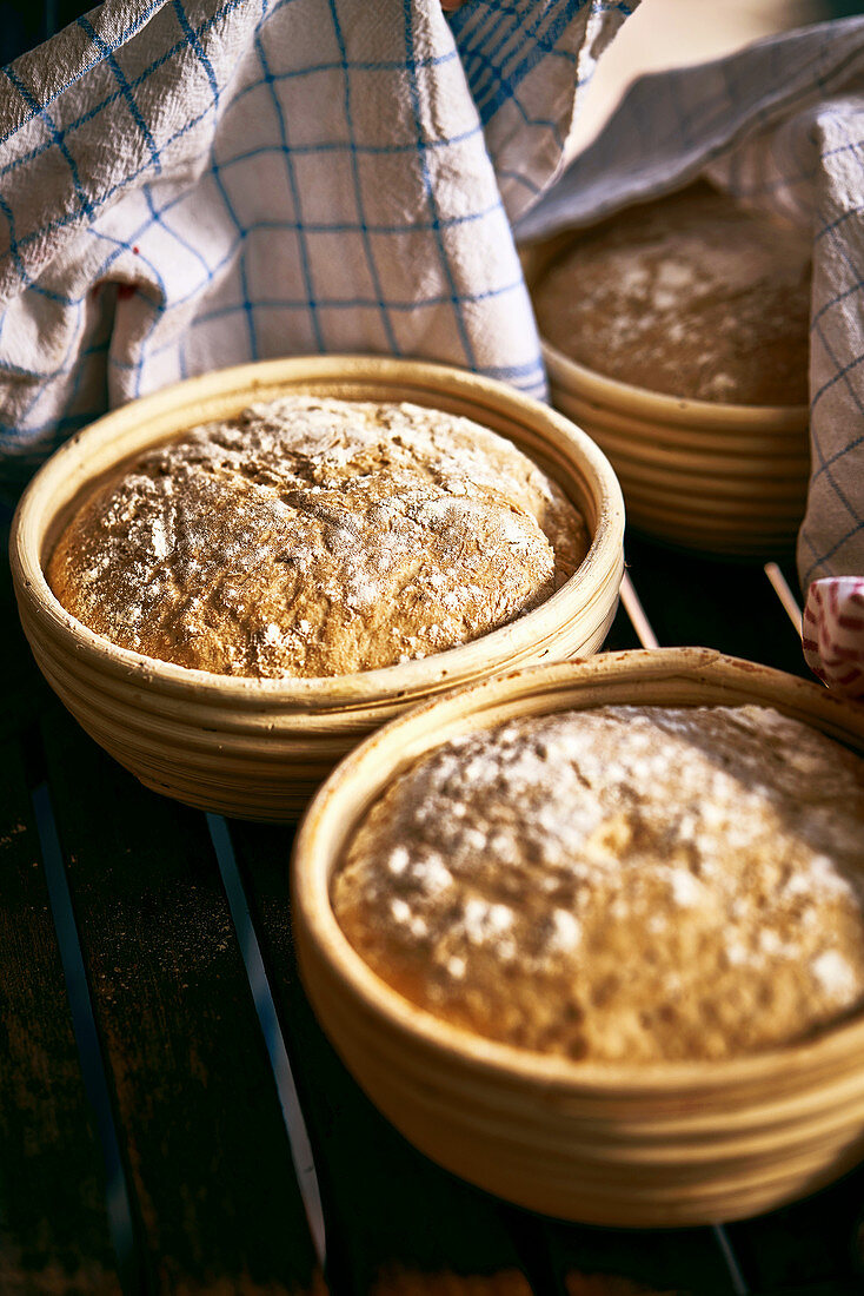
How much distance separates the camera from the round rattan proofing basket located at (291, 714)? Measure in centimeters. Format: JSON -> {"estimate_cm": 50.3}
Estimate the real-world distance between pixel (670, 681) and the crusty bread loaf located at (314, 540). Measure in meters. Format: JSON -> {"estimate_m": 0.138}
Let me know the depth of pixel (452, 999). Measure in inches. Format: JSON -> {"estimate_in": 16.7}
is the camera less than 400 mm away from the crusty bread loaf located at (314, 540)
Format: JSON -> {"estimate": false}
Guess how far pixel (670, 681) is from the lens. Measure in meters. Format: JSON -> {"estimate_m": 0.510}
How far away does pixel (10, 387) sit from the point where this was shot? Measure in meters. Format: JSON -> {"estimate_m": 0.640}
